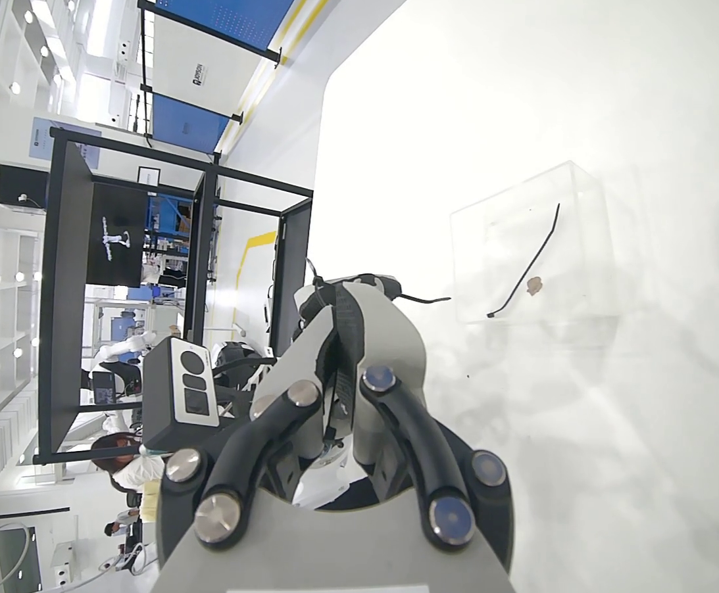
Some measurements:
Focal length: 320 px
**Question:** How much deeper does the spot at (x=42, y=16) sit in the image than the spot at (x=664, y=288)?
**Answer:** about 113.1 inches

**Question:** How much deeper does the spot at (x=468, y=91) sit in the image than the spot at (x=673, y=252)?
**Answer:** about 5.4 inches

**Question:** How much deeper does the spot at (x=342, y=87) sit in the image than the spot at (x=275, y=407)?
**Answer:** about 18.5 inches

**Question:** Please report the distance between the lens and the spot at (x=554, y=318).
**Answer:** about 9.2 inches

